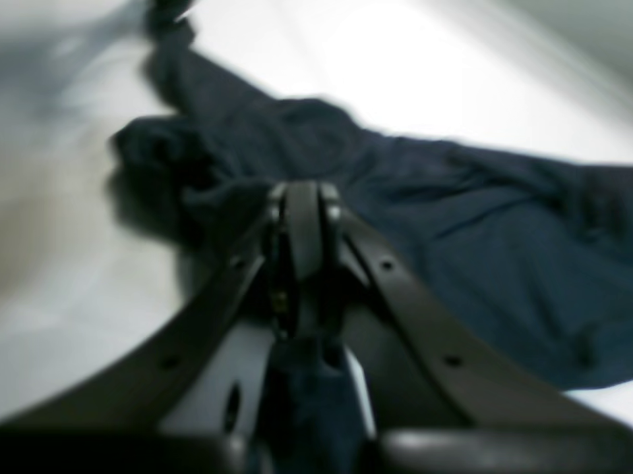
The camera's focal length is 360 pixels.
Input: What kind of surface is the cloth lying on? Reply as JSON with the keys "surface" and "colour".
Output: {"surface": "smooth flat surface", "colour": "white"}
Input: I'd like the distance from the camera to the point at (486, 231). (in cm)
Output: Roughly 32.3 centimetres.
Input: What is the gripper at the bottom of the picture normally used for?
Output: Grasping and holding things
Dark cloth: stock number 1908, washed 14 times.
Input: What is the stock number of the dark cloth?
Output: 1908
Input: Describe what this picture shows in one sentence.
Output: A blurry close-up shows a dark gripper in front of a crumpled piece of dark navy or black cloth lying on a pale surface.
